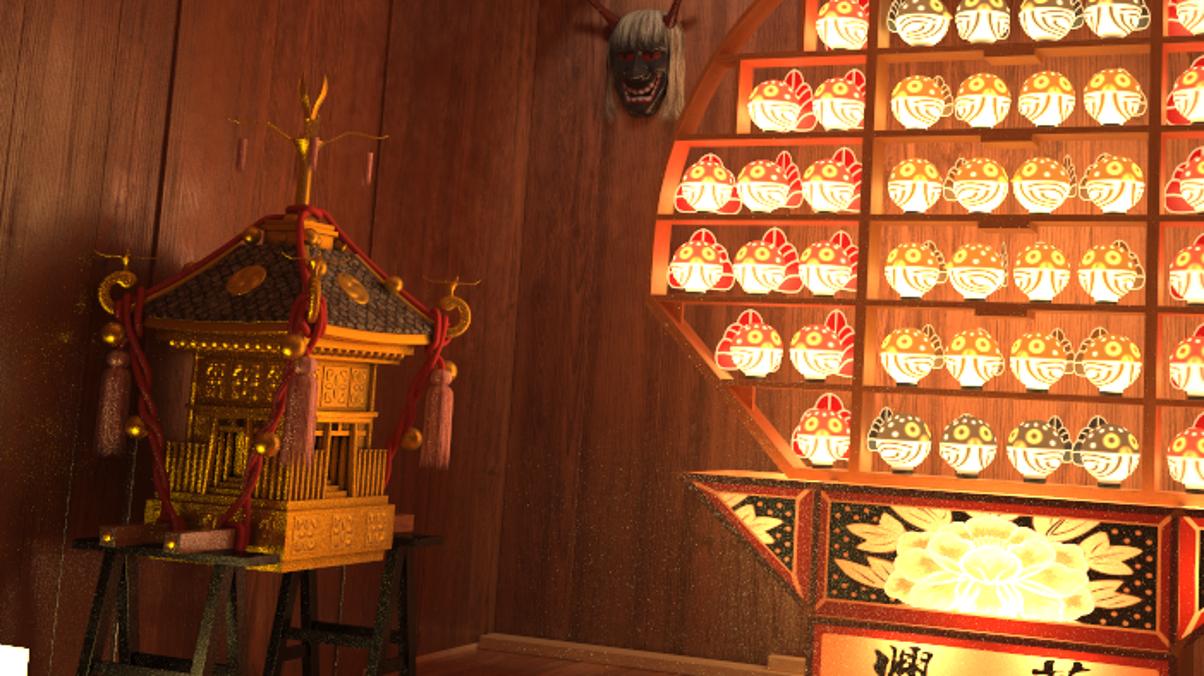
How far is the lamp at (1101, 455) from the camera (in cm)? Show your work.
Edges: (1081, 429), (1133, 472)
Physical size ~ 16.2 cm
Size in pixels = sqrt((1133 - 1081)**2 + (472 - 429)**2) = 67 px
Focal length ~ 1520 px
Depth = focal length * physical size / size in pixels = 1520 * 16.2 / 67 = 367.5 cm
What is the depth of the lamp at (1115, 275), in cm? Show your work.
Edges: (1082, 288), (1137, 255)
Physical size ~ 15.7 cm
Size in pixels = sqrt((1137 - 1082)**2 + (288 - 255)**2) = 64 px
Depth = focal length * physical size / size in pixels = 1520 * 15.7 / 64 = 372.9 cm
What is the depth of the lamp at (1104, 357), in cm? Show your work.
Edges: (1083, 340), (1134, 380)
Physical size ~ 16.0 cm
Size in pixels = sqrt((1134 - 1083)**2 + (380 - 340)**2) = 65 px
Depth = focal length * physical size / size in pixels = 1520 * 16.0 / 65 = 374.2 cm
